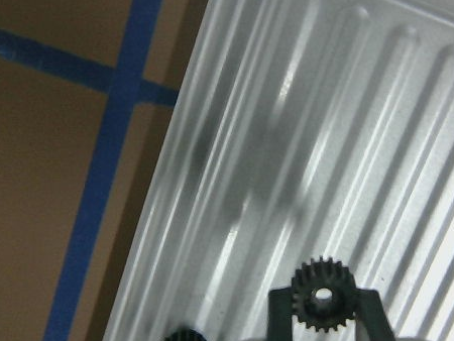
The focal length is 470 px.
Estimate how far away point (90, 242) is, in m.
0.186
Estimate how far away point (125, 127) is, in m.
0.177
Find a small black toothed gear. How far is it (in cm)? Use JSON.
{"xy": [323, 286], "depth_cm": 15.4}
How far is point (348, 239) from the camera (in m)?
0.189
